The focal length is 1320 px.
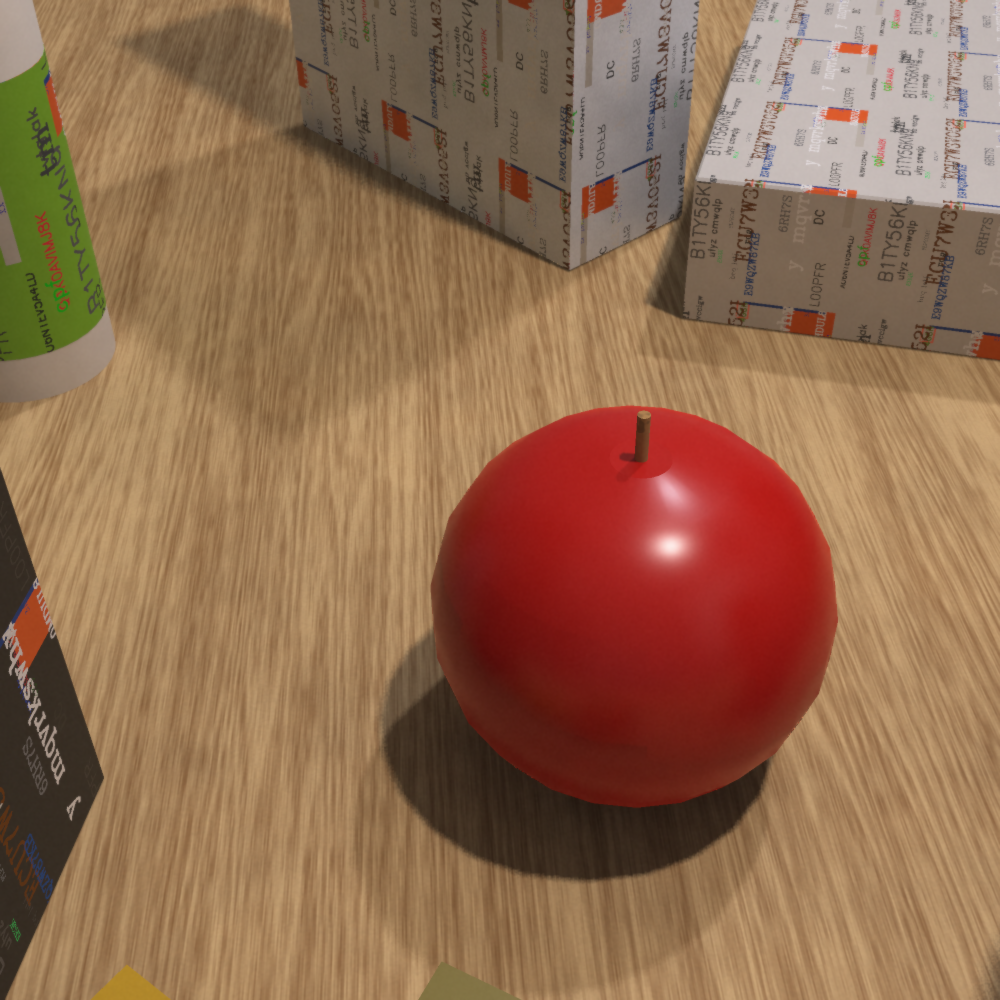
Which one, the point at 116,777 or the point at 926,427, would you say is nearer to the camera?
the point at 116,777

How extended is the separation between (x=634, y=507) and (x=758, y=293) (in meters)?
0.19

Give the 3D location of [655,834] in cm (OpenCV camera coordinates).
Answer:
(3.2, 6.9, 27.3)

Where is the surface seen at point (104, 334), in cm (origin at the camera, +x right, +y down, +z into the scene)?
(-12.1, -5.1, 40.3)

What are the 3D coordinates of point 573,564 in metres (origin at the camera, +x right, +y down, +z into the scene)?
(0.013, 0.012, 0.235)

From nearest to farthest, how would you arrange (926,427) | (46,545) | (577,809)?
1. (577,809)
2. (46,545)
3. (926,427)

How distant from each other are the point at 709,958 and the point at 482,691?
67 millimetres

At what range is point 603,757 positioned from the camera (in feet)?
0.79

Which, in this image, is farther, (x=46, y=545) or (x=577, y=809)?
(x=46, y=545)

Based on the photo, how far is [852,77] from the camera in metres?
0.44

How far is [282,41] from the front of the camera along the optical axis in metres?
0.61

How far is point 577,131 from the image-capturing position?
1.359 ft

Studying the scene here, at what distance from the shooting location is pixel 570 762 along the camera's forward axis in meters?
0.24

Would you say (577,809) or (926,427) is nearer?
(577,809)

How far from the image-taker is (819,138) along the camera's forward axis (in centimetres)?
40.9

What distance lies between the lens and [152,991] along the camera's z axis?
226 mm

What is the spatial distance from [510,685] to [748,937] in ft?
0.23

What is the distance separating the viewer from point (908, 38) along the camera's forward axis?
469 mm

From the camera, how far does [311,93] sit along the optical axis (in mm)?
519

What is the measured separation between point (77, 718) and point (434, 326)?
193 millimetres

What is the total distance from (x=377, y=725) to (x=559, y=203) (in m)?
0.21

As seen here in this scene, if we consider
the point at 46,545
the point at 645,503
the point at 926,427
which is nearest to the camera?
the point at 645,503

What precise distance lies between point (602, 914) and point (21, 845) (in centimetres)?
11.2
